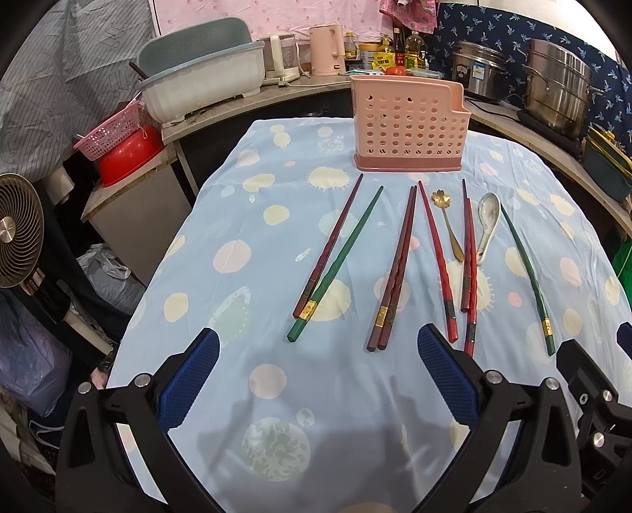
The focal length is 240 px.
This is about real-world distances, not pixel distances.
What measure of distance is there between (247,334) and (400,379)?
0.429 ft

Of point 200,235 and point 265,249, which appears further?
point 200,235

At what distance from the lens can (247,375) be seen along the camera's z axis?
0.563 feet

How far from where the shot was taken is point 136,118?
1.743 ft

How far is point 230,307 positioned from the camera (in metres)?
0.215

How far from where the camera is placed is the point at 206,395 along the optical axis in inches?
6.27

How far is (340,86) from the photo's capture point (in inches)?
25.48

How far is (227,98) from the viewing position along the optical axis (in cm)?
60.0

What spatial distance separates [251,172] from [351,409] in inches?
14.41

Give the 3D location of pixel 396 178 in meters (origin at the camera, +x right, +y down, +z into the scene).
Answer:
(0.119, -0.116, 0.335)

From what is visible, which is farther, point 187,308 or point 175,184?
point 175,184

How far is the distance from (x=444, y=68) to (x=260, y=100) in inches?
45.47

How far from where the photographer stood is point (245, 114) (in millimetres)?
599

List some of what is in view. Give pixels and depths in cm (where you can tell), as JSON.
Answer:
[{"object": "gold spoon", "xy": [448, 225], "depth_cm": 26.4}, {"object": "white ceramic spoon", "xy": [487, 225], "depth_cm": 25.4}, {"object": "lone green chopstick", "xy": [531, 272]}, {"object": "fan", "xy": [20, 233]}, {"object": "blue spotted tablecloth", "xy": [277, 244], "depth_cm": 26.6}, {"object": "dish rack", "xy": [202, 90], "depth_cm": 52.6}]

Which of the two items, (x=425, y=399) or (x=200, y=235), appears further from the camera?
(x=200, y=235)

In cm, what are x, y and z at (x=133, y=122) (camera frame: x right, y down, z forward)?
(-59.0, -43.4, 52.7)

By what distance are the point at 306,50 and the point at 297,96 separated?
501mm

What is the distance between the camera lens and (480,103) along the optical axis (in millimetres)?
640
